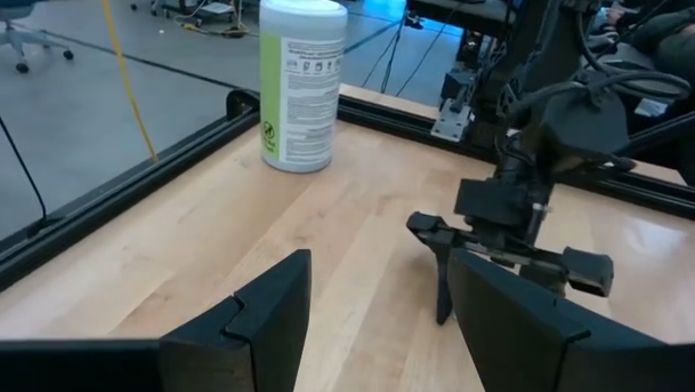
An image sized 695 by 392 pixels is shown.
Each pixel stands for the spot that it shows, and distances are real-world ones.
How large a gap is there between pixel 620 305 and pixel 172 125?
2.428m

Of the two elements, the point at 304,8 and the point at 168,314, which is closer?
the point at 168,314

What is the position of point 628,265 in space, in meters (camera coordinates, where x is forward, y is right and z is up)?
(0.449, 0.342, -0.085)

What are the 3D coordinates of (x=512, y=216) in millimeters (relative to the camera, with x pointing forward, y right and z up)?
(299, 133, -17)

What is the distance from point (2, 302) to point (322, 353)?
27.9 centimetres

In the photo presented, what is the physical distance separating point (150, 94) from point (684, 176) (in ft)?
9.436

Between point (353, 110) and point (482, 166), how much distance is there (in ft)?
0.820

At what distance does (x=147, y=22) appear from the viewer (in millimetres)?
3959

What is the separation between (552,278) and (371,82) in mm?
3111

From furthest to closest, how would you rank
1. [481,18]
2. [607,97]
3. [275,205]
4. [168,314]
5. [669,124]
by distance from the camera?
1. [481,18]
2. [669,124]
3. [275,205]
4. [168,314]
5. [607,97]

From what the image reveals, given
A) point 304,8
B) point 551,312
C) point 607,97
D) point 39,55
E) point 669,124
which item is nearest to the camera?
point 551,312

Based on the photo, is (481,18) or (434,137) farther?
(481,18)

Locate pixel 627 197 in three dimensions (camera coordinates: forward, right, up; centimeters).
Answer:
(56.8, 43.1, -0.2)

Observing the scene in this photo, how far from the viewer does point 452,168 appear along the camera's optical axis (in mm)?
589

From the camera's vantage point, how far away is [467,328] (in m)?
0.093

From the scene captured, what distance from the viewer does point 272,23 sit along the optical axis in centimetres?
41.8

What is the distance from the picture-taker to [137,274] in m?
0.353

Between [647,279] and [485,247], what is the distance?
0.808 ft

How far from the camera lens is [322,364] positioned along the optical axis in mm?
304

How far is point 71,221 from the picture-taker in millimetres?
376

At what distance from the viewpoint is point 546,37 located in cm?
36.3

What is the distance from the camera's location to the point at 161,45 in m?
3.456

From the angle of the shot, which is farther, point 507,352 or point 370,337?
point 370,337
